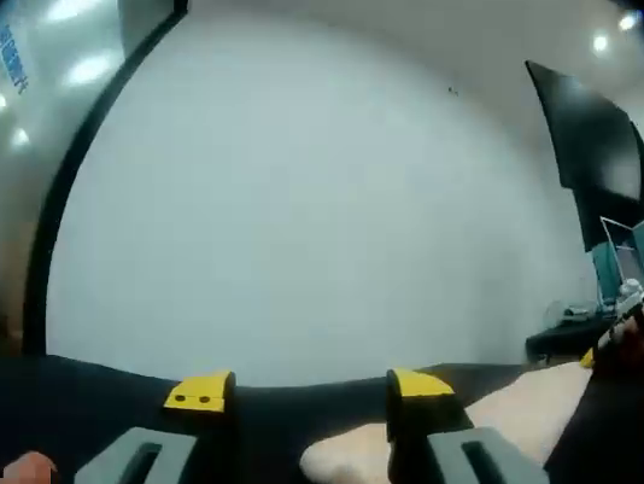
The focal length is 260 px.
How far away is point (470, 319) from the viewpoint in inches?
31.60

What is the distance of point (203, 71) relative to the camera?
2.245ft

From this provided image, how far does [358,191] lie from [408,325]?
0.426 metres

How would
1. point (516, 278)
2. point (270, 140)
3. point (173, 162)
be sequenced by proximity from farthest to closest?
point (516, 278), point (270, 140), point (173, 162)

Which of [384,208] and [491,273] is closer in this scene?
[384,208]

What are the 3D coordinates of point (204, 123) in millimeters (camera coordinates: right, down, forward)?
(-339, -354, 638)

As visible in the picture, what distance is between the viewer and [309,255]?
2.123ft

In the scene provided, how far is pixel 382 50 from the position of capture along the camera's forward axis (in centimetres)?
112.1

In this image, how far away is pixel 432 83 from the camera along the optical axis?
1183 mm

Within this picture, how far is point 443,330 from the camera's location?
743 millimetres

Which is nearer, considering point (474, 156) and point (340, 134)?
point (340, 134)

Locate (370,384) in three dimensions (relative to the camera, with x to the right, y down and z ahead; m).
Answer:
(0.116, 0.328, 0.521)

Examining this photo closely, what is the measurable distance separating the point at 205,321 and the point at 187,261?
0.145 metres

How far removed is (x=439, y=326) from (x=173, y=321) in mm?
772

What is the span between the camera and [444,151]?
1.000m

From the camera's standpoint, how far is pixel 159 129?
1.916 feet

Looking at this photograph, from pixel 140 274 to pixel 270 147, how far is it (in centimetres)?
48.5
